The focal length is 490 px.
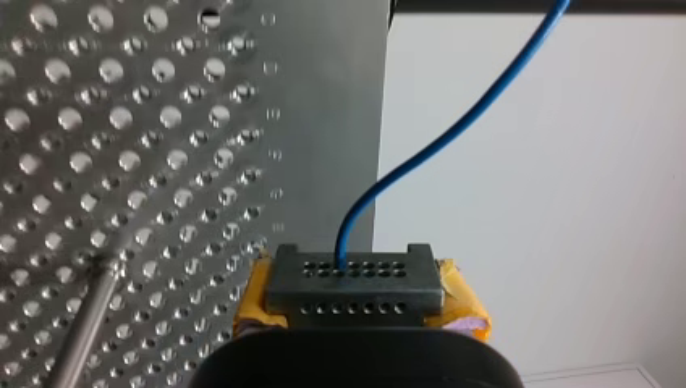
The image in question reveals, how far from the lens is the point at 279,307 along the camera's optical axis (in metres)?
0.110

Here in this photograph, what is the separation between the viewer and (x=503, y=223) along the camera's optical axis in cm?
111.8

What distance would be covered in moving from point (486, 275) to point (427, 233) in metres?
0.209

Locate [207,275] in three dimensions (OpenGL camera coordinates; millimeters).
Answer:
(-71, -35, -252)

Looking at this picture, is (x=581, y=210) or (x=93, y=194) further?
(x=581, y=210)

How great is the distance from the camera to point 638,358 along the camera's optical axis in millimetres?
1436

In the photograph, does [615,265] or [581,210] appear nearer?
[581,210]

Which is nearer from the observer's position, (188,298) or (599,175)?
(188,298)

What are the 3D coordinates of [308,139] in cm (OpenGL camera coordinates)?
(-1.7, 3.1, -22.3)

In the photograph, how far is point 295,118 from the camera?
217mm

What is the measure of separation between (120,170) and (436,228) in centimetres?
93.3

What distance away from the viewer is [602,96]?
3.250 feet

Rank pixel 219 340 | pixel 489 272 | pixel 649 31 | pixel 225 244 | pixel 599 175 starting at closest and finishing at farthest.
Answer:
pixel 225 244, pixel 219 340, pixel 649 31, pixel 599 175, pixel 489 272

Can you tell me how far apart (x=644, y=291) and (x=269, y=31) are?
4.640ft

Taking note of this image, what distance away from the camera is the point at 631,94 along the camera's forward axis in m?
1.000

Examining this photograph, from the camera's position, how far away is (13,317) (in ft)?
0.808

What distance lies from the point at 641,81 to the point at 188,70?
104.7 cm

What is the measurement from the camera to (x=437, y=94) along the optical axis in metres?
0.820

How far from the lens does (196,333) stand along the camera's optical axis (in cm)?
27.0

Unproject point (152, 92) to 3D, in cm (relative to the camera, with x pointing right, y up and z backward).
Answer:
(-8.0, 4.7, -20.2)

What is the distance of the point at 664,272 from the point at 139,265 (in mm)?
1404

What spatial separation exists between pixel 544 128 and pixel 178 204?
0.933 metres

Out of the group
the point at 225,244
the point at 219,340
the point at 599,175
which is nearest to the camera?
the point at 225,244
